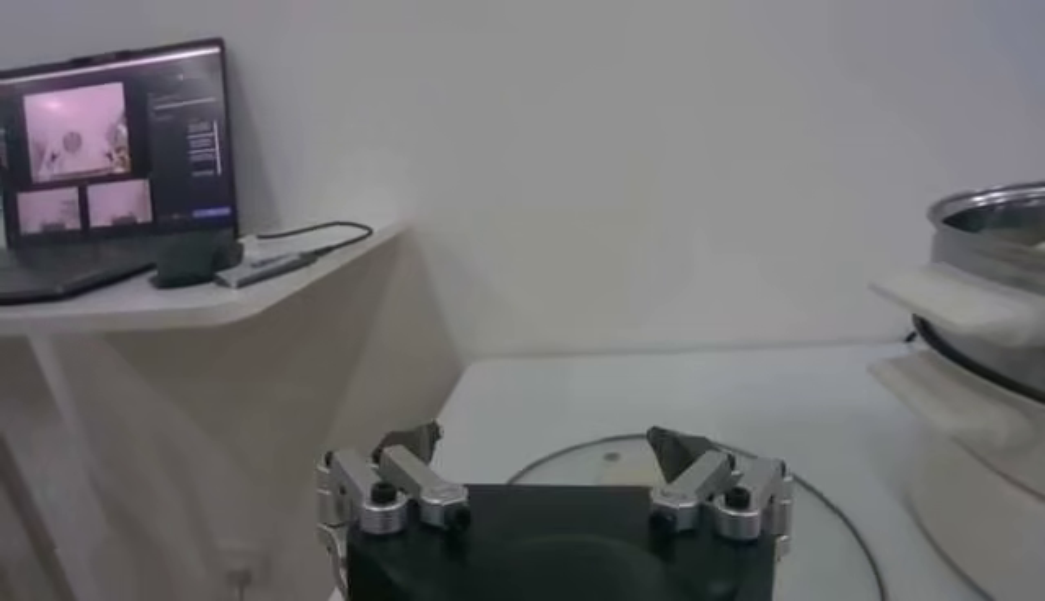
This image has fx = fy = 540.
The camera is 314 millimetres above the work surface.
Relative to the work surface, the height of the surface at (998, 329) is 191 millimetres.
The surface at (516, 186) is 222 millimetres above the work surface.
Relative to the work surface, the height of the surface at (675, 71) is 332 millimetres.
